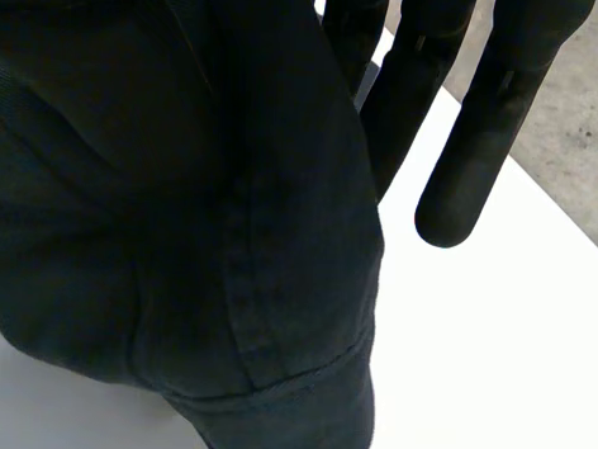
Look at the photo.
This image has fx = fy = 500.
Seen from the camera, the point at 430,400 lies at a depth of 251 mm.
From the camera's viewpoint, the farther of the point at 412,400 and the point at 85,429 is the point at 412,400.
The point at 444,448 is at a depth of 236 mm.
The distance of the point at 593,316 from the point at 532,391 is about 177 mm.
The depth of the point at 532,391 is 305 mm.
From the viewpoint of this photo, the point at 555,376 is 331 mm away.
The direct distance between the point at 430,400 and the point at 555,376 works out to 132 mm.
